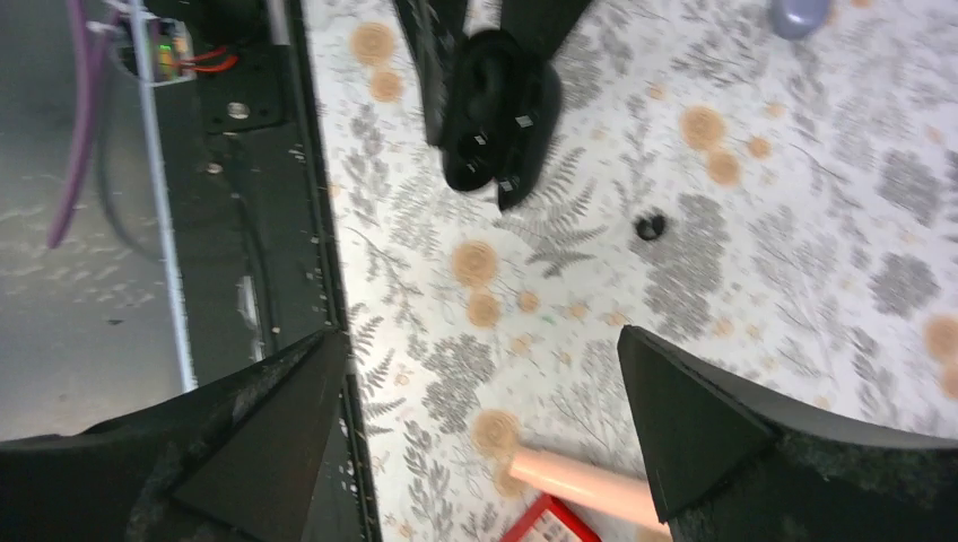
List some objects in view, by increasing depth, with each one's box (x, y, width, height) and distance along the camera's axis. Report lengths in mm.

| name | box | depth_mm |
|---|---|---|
| orange cylinder | [510, 448, 160, 86] | 391 |
| small black object | [635, 215, 32, 26] | 429 |

